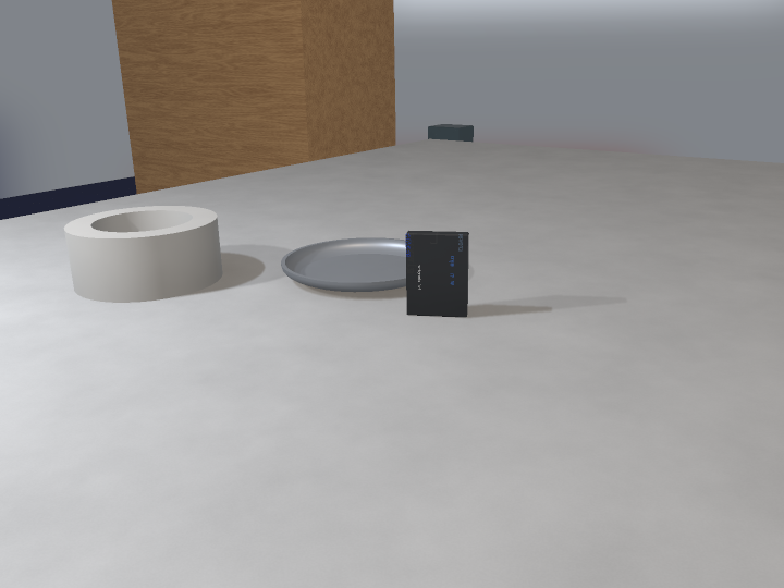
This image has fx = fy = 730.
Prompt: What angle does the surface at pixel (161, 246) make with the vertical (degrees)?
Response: 0

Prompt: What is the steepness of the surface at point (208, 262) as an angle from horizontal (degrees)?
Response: 90

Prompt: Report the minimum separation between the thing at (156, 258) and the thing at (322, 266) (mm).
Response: 49

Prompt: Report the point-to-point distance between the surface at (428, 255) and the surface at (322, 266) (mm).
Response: 145

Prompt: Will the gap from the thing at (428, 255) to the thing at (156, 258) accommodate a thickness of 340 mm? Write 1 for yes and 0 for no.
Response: 0

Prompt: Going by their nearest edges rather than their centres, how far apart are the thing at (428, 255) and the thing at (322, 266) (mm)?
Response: 29

